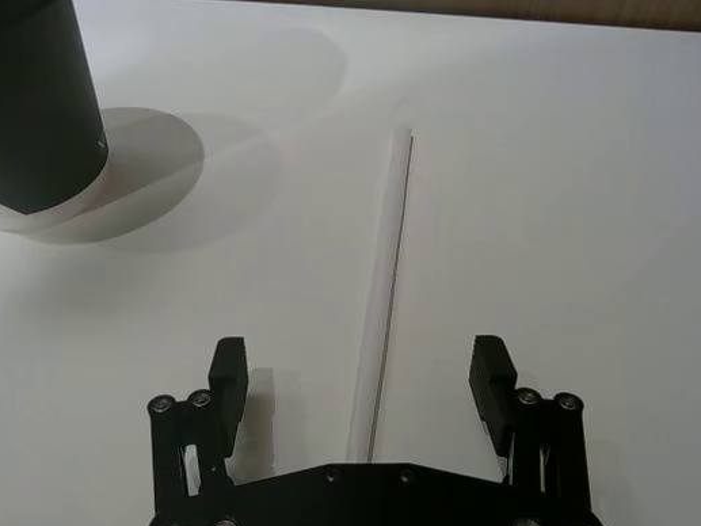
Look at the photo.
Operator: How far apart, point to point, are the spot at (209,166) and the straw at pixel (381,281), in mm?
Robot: approximately 103 millimeters
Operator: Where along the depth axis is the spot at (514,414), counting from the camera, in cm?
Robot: approximately 14.9 centimeters
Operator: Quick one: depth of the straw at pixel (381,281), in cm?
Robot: approximately 20.9 centimeters
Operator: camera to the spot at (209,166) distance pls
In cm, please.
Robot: approximately 25.0 centimeters
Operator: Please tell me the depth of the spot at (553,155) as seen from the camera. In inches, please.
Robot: approximately 10.4 inches
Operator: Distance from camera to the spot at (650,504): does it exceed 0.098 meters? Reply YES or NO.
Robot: YES
